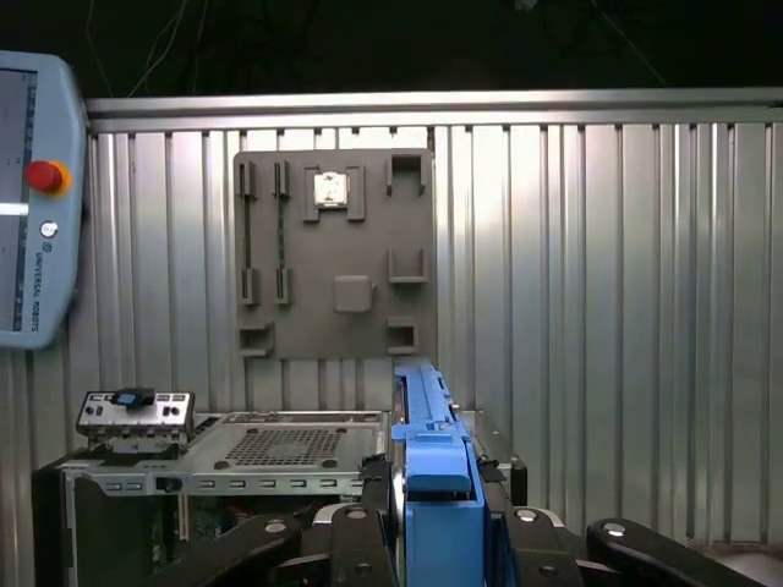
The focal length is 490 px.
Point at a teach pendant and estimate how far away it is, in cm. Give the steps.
Location: (31, 197)
Edges: (43, 55), (43, 347)
Apparent span = 347 - 55 = 292 px
Real span ≈ 29.0 cm
Distance from the camera = focal length · real span / apparent span = 490 · 29.0 / 292 = 48.7 cm
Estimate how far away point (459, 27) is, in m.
1.301
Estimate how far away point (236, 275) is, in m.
0.486
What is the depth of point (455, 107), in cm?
50.9
